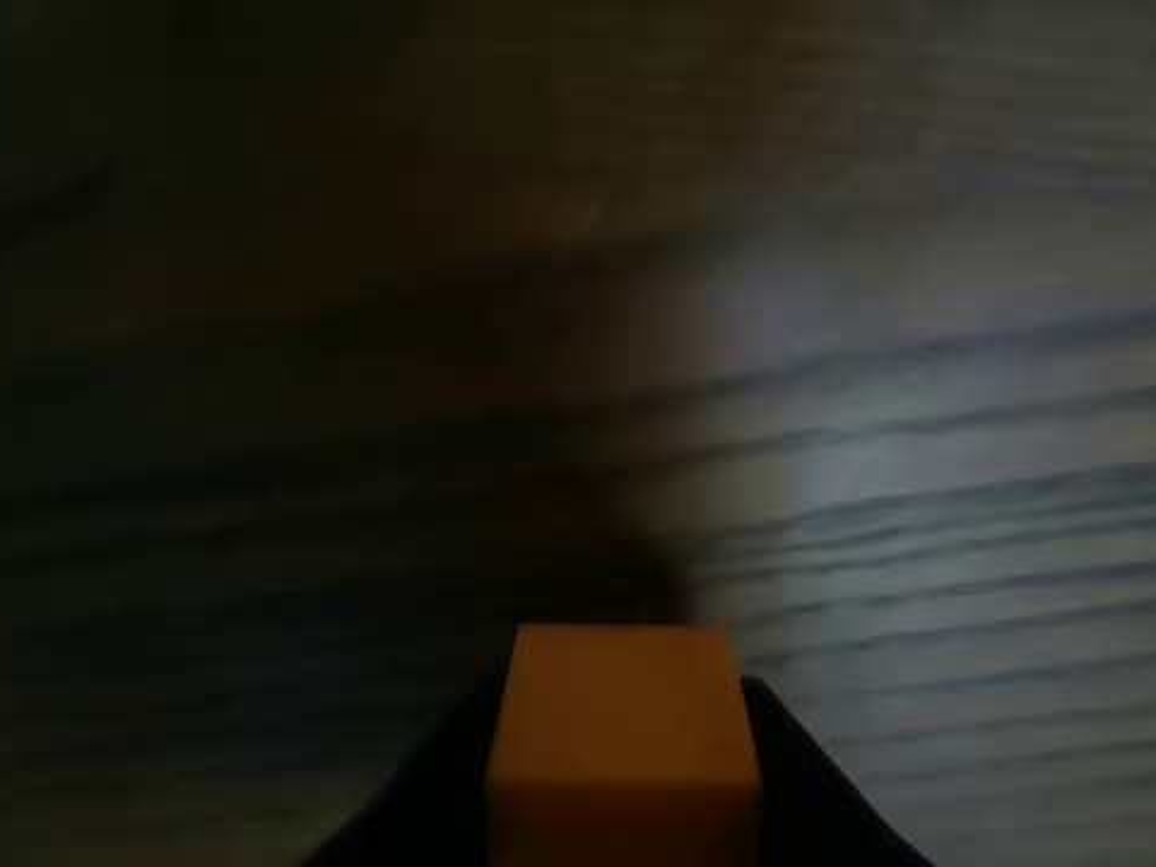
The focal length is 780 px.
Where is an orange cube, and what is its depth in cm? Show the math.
Pixel: (624, 786)
Endpoints: (494, 746), (752, 746)
Size in pixels = 752 − 494 = 258 px
Real size ≈ 2.6 cm
Depth = focal length × real size ÷ size in pixels = 780 × 2.6 ÷ 258 = 7.9 cm
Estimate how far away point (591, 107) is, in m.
0.09
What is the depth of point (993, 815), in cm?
12.6
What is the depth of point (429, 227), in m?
0.09
